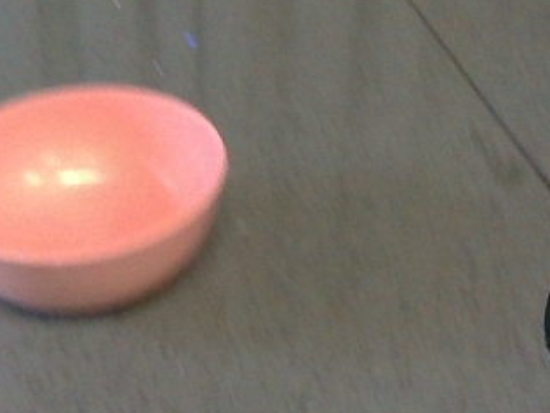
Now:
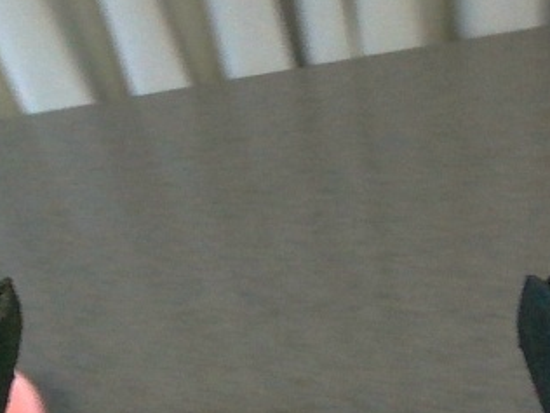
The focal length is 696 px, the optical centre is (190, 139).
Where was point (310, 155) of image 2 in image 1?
[139, 35]
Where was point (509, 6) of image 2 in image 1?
out of view
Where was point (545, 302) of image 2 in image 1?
on the gripper
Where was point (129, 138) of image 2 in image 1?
out of view
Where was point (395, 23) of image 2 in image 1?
out of view
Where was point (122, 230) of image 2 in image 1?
out of view
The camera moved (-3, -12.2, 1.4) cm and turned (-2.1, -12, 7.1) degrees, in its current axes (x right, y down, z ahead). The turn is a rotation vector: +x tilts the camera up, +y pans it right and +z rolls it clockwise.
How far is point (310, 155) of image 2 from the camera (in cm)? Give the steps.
Same point in image 1: (139, 35)
Lens distortion: small
With the camera's turn undone = (139, 35) rotated by (2.1, 12, -7.1) degrees = (271, 6)
Disparity in y = 6 - 155 = -149 px
Pixels from centre = 6 - 139 = -133 px
Depth = (focal length * move down - pixels from centre * move ahead) / disparity = (696 * (-12.2) - (-133) * 1.4) / (-149) = (-8491.2 - (-186.2)) / (-149) = -8305 / (-149) = 55.7 cm
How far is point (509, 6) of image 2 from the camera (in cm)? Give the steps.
Same point in image 1: out of view, so can't triangulate
Depth by eye ≈ 60.7 cm
